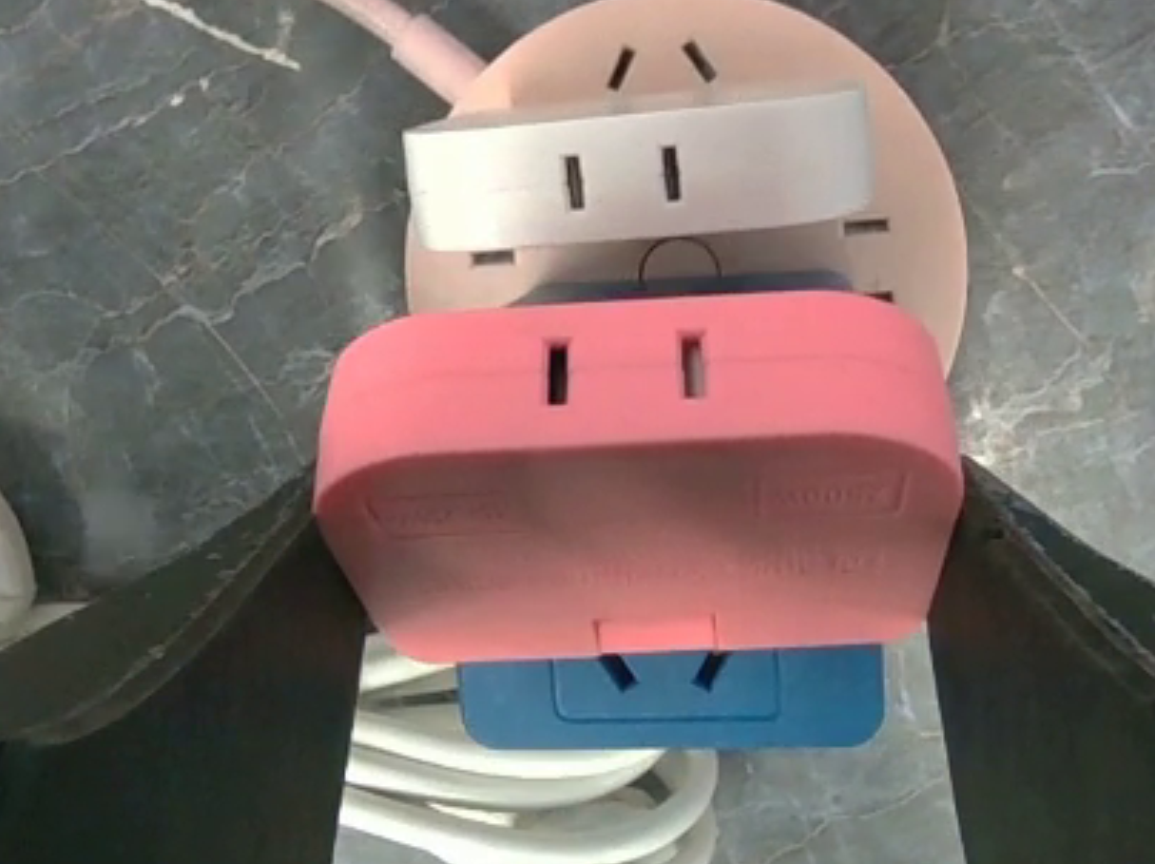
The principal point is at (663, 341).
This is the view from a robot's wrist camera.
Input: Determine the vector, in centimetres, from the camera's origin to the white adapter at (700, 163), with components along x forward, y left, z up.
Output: 16.0, -0.5, 2.3
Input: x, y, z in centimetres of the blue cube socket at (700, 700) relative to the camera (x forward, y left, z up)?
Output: 17.9, -0.5, -5.2
